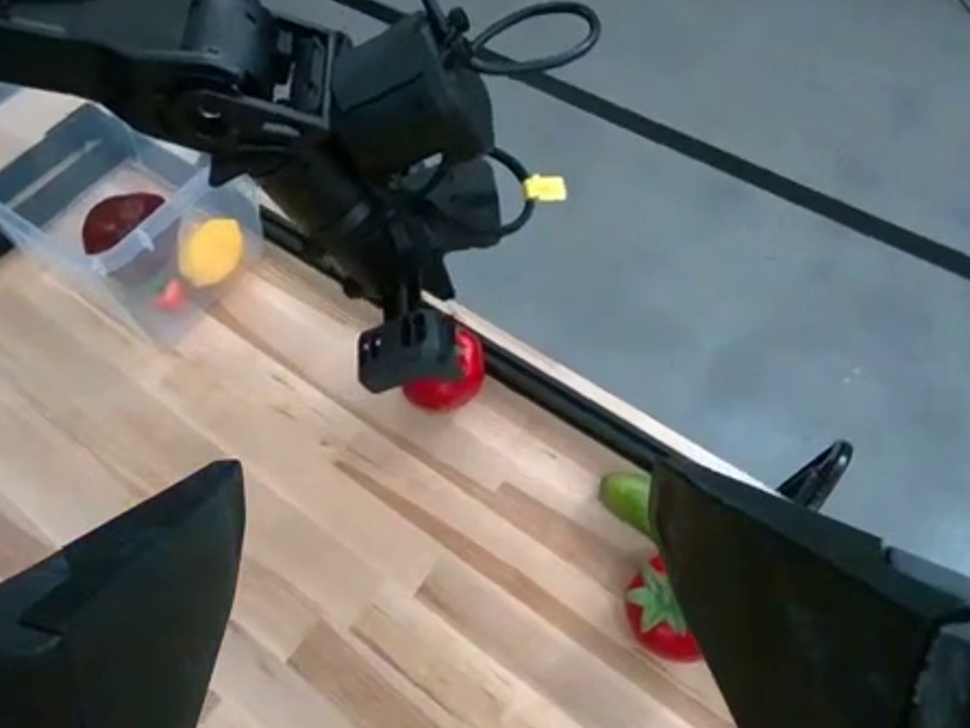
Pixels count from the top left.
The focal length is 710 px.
Q: Approach-axis distance from fingertips to the red tomato @ 653,607, please. (in millimetres)
A: 269 mm
Q: To line the hand up with the red tomato @ 653,607, how far left or right, and how far up or down? (in millimetres)
A: right by 153 mm and down by 243 mm
